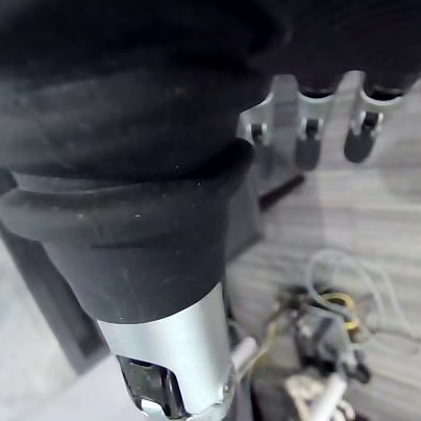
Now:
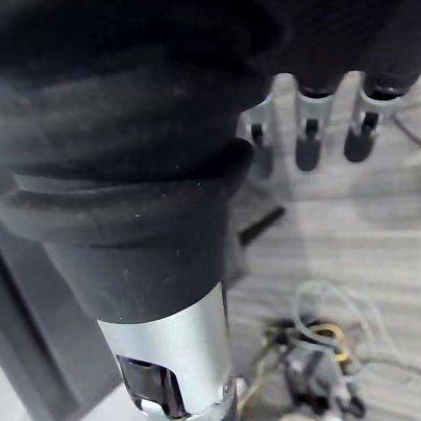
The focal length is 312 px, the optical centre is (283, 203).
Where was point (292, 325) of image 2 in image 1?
[305, 292]
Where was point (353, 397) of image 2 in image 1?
[360, 364]
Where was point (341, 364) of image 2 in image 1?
[349, 332]
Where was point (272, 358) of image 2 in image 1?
[283, 322]
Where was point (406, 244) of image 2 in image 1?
out of view
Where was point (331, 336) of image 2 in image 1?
[343, 304]
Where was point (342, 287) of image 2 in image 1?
[356, 257]
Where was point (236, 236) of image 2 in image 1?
[256, 200]
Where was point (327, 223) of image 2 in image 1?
[347, 193]
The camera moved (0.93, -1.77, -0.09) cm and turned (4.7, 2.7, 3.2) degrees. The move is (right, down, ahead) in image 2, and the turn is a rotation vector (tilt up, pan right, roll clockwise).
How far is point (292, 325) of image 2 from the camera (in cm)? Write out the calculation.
Same point in image 1: (305, 292)
Lens distortion: small
Corrected for the turn = (305, 292) rotated by (-4.7, -2.7, -3.2) degrees = (296, 319)
Shift in y = 319 - 325 = -6 px, too small to triangulate
Estimated depth ≈ 88.8 cm
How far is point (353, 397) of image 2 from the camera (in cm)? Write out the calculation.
Same point in image 1: (360, 364)
Lens distortion: small
Corrected for the turn = (360, 364) rotated by (-4.7, -2.7, -3.2) degrees = (358, 391)
Shift in y = 391 - 397 = -6 px, too small to triangulate
Estimated depth ≈ 85.9 cm
